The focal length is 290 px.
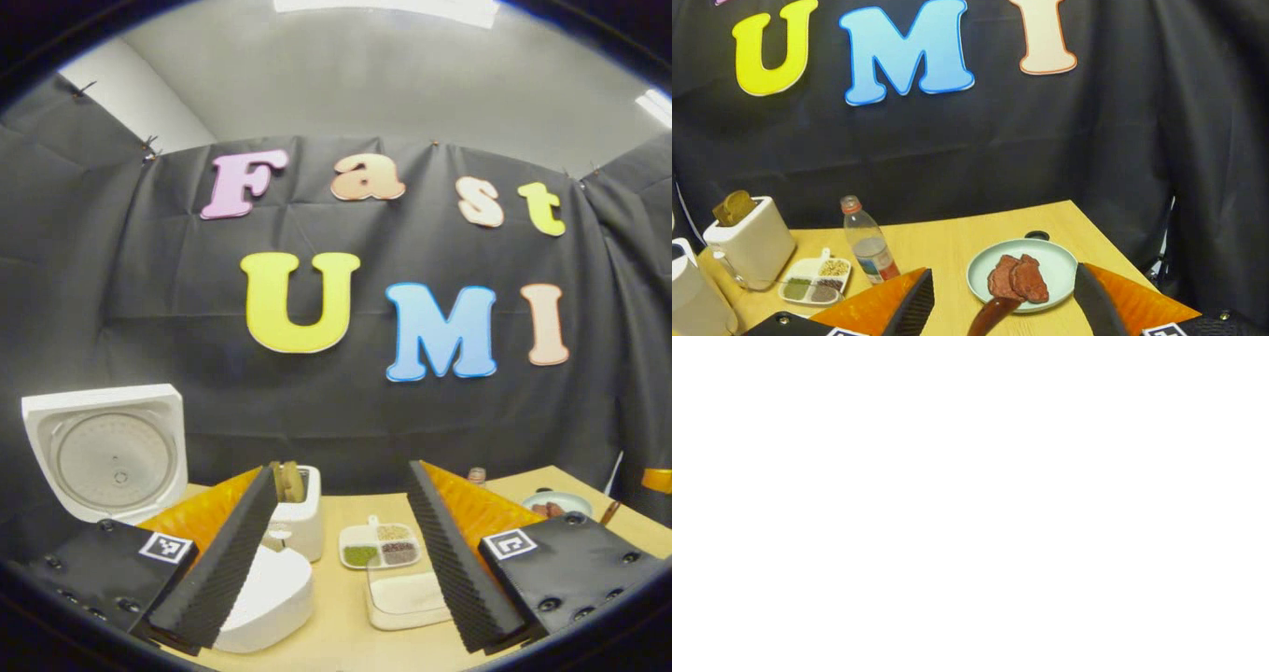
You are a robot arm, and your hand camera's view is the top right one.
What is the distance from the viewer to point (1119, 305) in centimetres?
9.3

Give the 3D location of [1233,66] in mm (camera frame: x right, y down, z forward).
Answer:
(708, -307, 457)

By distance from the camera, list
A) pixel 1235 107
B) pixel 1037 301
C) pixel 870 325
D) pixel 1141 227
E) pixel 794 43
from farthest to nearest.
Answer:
pixel 1141 227 → pixel 794 43 → pixel 1235 107 → pixel 1037 301 → pixel 870 325

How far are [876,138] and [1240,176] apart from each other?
1011 millimetres

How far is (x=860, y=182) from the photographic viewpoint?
2.540 ft

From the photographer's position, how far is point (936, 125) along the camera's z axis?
741 millimetres

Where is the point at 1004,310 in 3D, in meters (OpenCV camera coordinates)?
(0.026, 0.146, 0.221)

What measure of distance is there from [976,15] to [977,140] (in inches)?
15.78

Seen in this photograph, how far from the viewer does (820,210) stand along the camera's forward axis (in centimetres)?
79.3

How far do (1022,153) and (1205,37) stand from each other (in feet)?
2.290

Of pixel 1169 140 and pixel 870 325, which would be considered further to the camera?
pixel 1169 140

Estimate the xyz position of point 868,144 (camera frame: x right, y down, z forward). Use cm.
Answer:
(-28.5, -6.8, 74.6)

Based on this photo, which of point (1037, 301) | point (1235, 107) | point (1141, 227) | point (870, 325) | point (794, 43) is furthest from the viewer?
point (1141, 227)

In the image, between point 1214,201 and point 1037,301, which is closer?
point 1037,301

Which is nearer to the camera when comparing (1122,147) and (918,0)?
(918,0)

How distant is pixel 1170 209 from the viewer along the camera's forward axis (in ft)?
2.474

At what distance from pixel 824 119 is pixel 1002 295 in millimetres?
680

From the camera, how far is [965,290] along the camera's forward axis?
1.513 ft

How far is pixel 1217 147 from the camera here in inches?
21.31

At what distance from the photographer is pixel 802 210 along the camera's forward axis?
789 millimetres

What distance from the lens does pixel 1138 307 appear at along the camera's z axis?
3.42 inches

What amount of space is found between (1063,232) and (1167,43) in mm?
704

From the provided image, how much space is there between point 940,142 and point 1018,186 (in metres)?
0.262
